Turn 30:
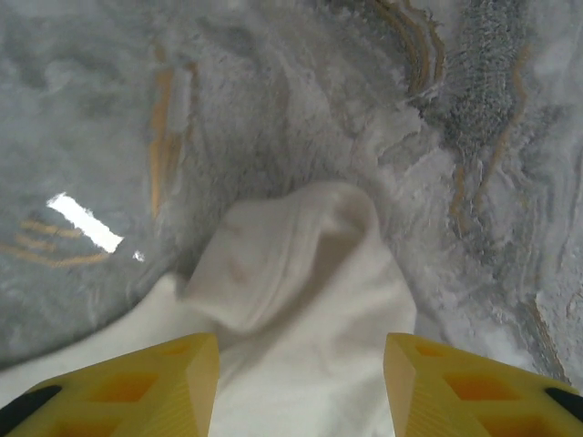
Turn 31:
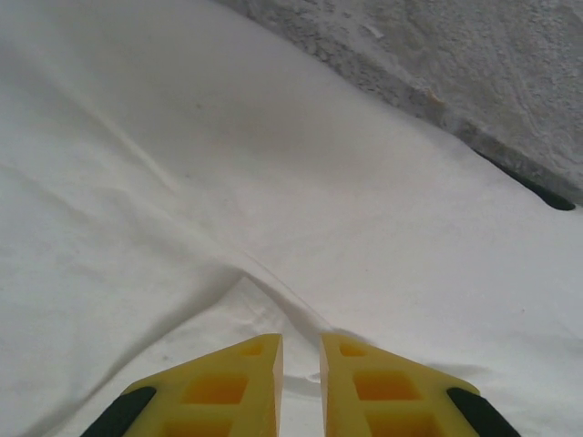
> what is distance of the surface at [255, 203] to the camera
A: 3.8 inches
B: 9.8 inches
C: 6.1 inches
C
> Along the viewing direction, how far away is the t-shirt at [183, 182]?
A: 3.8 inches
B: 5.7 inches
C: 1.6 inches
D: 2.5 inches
B
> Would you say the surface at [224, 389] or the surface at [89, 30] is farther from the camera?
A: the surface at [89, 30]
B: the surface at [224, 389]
A
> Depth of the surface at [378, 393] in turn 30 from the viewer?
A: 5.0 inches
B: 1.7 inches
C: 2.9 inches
A
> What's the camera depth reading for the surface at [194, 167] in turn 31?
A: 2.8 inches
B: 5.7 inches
B
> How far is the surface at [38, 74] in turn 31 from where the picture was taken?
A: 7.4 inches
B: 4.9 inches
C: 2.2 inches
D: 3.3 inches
B
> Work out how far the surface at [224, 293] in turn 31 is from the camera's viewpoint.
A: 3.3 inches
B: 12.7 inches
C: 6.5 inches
C
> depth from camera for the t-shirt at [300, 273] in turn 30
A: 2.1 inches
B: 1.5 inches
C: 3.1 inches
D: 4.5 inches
D
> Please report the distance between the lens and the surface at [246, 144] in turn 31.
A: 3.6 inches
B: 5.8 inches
B
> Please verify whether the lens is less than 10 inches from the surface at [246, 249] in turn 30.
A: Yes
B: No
A
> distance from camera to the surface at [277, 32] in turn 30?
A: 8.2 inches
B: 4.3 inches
B
